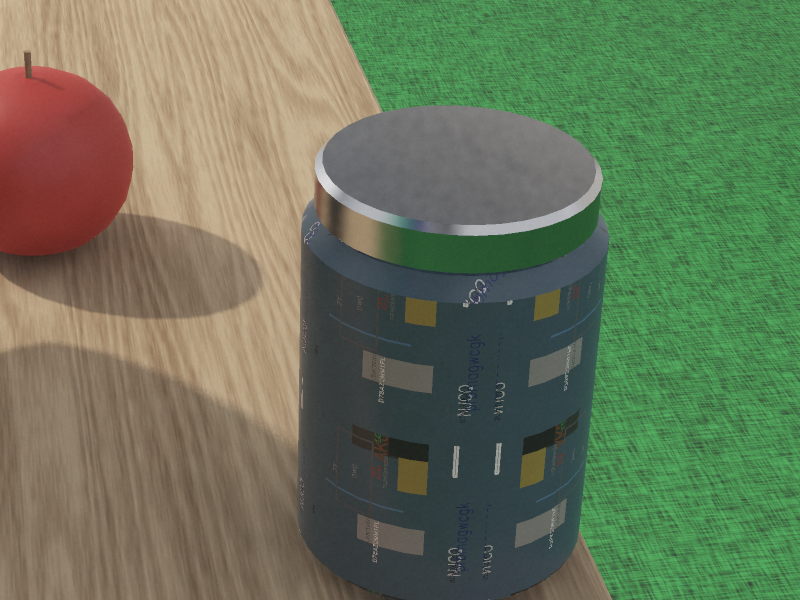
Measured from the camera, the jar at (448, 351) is 509 mm away.
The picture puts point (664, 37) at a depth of 3106 mm.
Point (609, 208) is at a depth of 2573 mm.
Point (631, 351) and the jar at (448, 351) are 1766 mm apart.
